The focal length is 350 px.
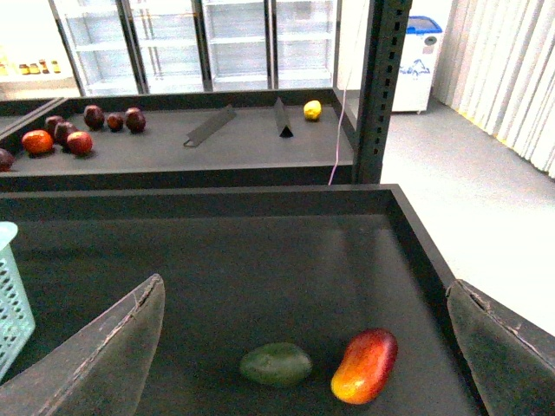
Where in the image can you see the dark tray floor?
[217, 260]

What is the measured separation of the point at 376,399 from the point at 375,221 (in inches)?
17.58

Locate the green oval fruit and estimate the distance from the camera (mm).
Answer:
(276, 365), 465 mm

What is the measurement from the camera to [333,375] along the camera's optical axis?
0.48 m

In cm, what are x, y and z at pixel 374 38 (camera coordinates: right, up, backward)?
(18.7, 33.8, -66.6)

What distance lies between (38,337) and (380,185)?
0.73 metres

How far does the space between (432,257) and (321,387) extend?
12.07 inches

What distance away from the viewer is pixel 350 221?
82.4 cm

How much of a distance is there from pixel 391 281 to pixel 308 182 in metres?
0.35

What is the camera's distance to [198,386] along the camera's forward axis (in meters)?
0.47

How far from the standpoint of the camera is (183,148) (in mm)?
1157

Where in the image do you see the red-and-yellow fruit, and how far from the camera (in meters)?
[365, 365], 0.453 meters

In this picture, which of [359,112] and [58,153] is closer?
[359,112]

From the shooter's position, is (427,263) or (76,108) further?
(76,108)

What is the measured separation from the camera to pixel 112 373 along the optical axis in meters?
0.07

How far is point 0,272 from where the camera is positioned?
47.7 centimetres

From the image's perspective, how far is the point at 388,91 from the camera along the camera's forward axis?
717mm

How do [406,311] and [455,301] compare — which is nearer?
[455,301]

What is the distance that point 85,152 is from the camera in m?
1.13

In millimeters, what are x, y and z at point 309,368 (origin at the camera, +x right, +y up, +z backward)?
(43, -214, -469)
